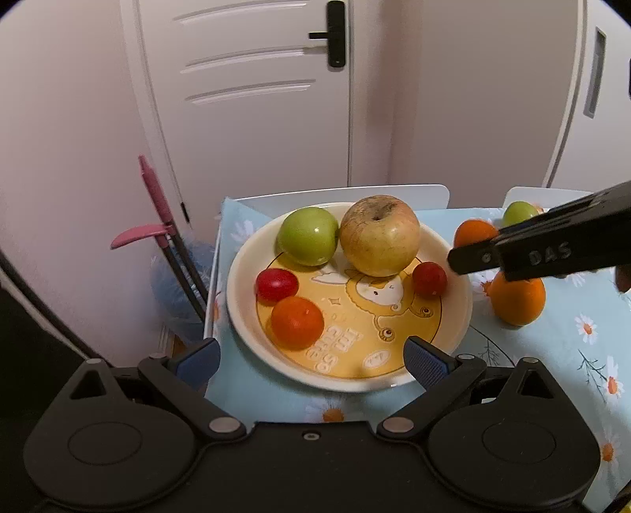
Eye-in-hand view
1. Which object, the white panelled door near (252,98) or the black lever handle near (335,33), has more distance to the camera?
Looks like the white panelled door.
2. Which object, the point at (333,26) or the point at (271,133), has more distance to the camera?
Looks like the point at (271,133).
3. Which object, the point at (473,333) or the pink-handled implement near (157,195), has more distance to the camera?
Looks like the pink-handled implement near (157,195).
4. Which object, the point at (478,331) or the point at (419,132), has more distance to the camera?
Looks like the point at (419,132).
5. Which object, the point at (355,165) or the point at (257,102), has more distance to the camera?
Looks like the point at (355,165).
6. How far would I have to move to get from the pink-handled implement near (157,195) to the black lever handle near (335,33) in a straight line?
I get 89.6 centimeters.
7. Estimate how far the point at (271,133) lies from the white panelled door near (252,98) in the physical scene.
About 16.4 centimeters.
